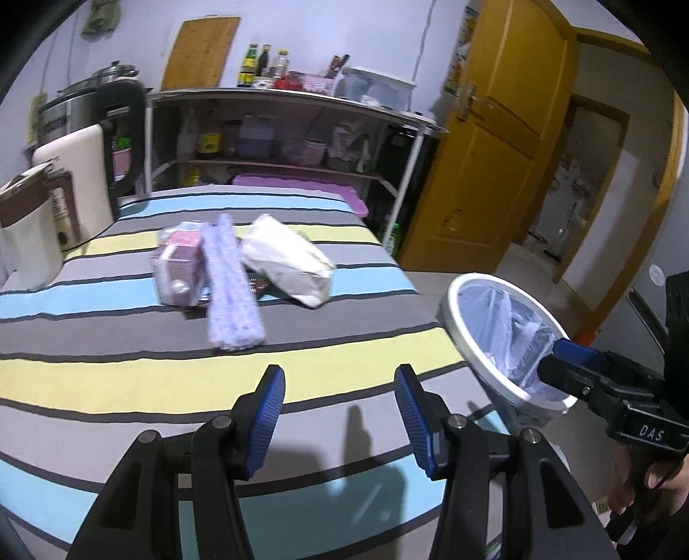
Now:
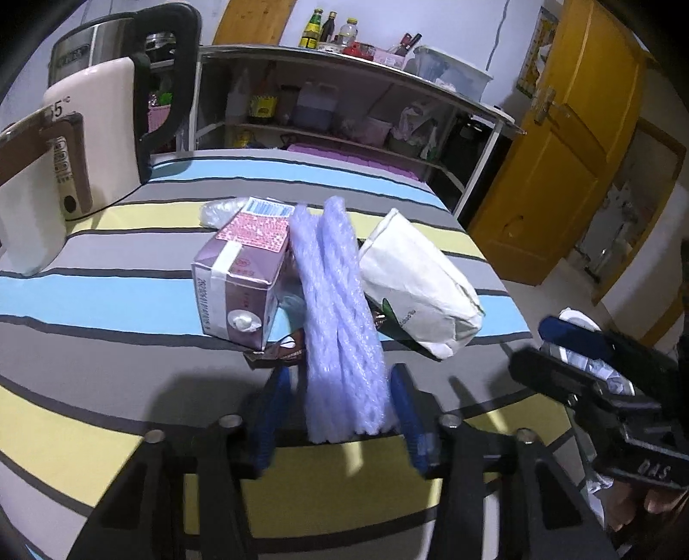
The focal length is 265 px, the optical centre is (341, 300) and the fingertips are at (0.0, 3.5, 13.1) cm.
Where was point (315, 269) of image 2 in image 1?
[213, 253]
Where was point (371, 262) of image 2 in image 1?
[250, 248]
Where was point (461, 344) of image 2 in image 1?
[323, 294]
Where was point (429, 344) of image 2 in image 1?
[299, 296]
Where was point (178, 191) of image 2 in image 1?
[141, 224]
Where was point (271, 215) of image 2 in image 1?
[195, 230]
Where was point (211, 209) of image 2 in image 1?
[164, 233]
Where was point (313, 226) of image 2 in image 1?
[213, 231]
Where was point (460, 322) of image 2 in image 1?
[312, 275]
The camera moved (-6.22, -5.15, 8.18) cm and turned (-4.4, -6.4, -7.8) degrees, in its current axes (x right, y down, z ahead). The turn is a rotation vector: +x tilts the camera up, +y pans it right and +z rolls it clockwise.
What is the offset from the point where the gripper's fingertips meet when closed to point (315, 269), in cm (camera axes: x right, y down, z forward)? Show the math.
In image 1: (213, 253)
Lens distortion: too large to triangulate
Depth ≈ 11.3 cm
Right of the camera = (x - centre x) · depth / focal length = (315 - 341) · 11.3 / 265 = -1.1 cm
Down from the camera = (y - centre y) · depth / focal length = (269 - 300) · 11.3 / 265 = -1.3 cm
Offset = (right, down, depth) - fingertips = (-1.1, -1.3, 11.3) - (0.0, 3.5, 13.1) = (-1.1, -4.8, -1.8) cm
If I closed now, would that point be between the fingertips? no
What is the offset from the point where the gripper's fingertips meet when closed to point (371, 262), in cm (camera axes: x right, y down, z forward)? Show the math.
In image 1: (250, 248)
Lens distortion: too large to triangulate
Depth ≈ 13.5 cm
Right of the camera = (x - centre x) · depth / focal length = (371 - 341) · 13.5 / 265 = 1.5 cm
Down from the camera = (y - centre y) · depth / focal length = (262 - 300) · 13.5 / 265 = -1.9 cm
Offset = (right, down, depth) - fingertips = (1.5, -1.9, 13.5) - (0.0, 3.5, 13.1) = (1.5, -5.4, 0.4) cm
If I closed now, would that point be between the fingertips? no
